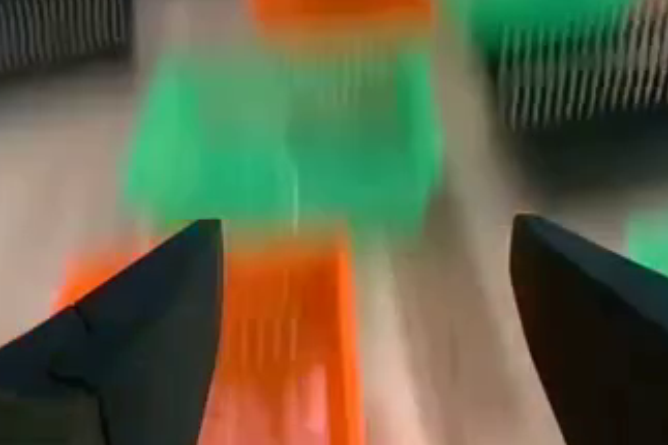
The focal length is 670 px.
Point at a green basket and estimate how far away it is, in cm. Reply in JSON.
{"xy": [286, 141], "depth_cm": 41.3}
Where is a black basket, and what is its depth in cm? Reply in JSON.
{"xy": [658, 96], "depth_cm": 40.1}
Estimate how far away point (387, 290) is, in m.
0.32
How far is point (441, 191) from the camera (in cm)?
36.8
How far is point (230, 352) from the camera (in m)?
0.30
